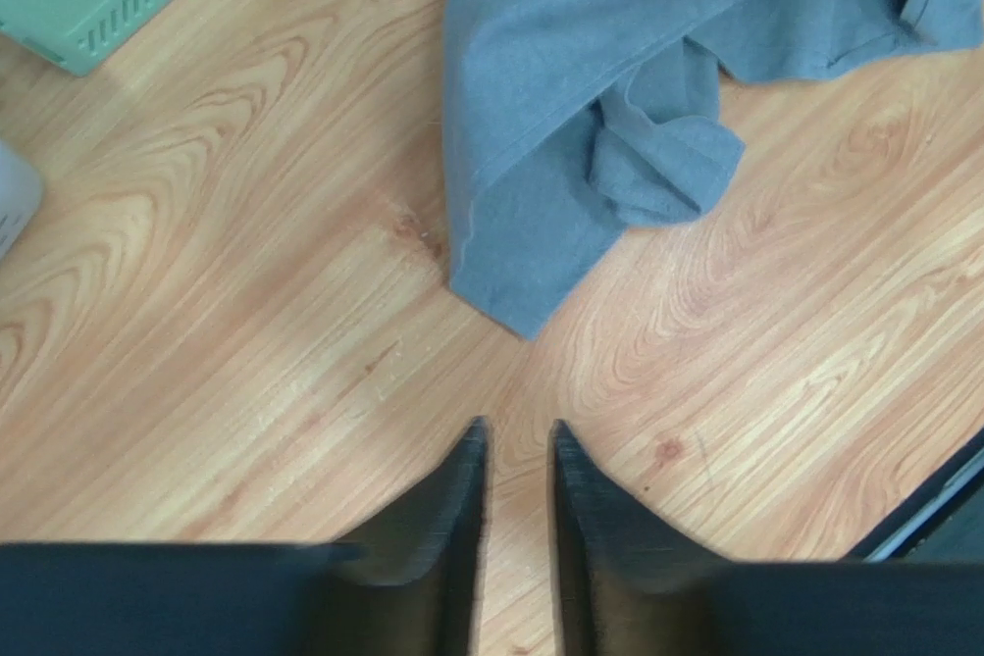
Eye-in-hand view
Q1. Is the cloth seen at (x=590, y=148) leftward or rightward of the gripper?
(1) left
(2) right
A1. (2) right

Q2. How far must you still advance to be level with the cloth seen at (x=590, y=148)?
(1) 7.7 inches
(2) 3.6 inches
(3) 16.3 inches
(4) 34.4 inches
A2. (1) 7.7 inches

